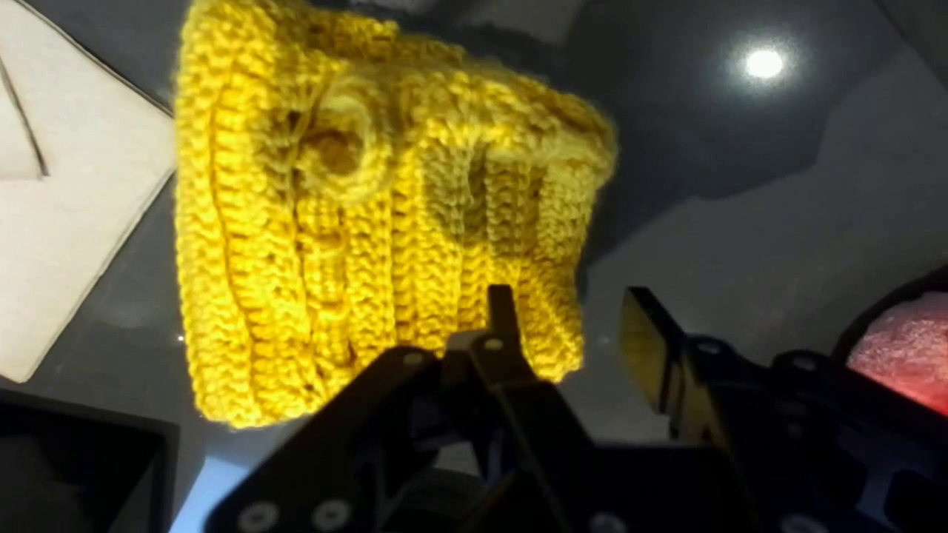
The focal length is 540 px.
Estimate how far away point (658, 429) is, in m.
0.294
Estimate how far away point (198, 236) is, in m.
0.165
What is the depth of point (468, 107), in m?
0.158
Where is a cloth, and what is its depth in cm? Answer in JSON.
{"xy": [386, 244], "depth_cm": 16.8}
